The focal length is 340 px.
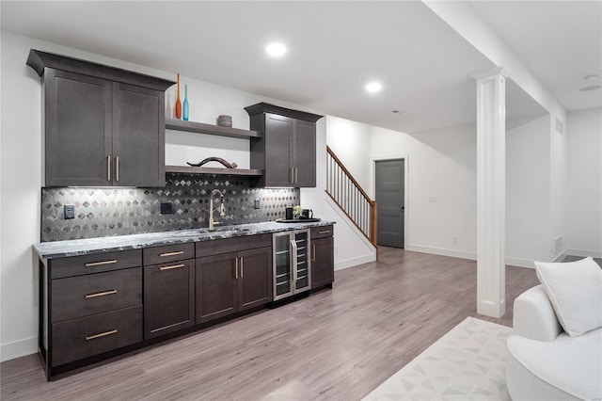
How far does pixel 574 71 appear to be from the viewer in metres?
4.41

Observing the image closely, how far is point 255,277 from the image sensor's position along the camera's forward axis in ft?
12.0

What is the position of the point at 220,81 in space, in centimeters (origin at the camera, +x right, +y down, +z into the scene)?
(-94, -140, 397)

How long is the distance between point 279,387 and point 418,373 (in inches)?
39.6

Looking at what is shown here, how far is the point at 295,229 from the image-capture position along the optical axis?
4.13 metres

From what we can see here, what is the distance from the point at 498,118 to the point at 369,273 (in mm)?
2963

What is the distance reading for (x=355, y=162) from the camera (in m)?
7.92

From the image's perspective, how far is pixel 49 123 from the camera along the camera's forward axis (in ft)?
8.71

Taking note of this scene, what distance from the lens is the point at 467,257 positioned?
261 inches

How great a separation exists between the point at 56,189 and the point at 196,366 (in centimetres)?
196

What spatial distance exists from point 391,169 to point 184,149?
17.7 ft

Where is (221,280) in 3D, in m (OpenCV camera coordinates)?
(-0.79, 0.79, 3.38)

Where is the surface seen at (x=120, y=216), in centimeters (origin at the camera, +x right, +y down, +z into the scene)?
(-176, 16, 331)

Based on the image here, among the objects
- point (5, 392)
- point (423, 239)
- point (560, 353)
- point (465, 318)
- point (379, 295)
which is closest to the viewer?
point (560, 353)

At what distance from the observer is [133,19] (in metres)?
2.58

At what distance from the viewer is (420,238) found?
289 inches

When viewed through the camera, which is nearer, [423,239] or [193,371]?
[193,371]

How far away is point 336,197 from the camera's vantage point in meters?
6.83

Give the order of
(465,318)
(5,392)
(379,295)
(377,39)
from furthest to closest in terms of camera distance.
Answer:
(379,295)
(465,318)
(377,39)
(5,392)

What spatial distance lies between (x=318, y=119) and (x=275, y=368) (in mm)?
3365

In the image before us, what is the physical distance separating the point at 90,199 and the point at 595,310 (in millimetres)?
4034

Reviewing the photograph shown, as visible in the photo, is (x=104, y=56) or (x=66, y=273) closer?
(x=66, y=273)
